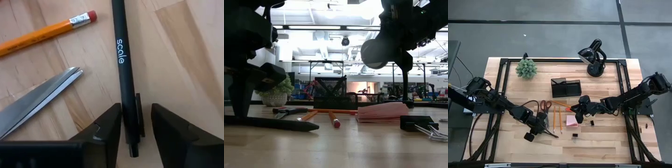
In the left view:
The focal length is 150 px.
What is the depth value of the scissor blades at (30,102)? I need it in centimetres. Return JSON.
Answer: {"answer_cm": 10.4}
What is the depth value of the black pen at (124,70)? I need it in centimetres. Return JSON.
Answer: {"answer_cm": 10.2}
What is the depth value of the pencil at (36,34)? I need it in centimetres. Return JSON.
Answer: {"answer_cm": 10.8}
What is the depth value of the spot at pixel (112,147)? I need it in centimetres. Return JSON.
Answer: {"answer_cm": 7.2}
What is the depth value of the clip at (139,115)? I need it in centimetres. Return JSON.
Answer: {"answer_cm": 10.2}
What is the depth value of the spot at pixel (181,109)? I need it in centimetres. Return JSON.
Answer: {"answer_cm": 10.6}
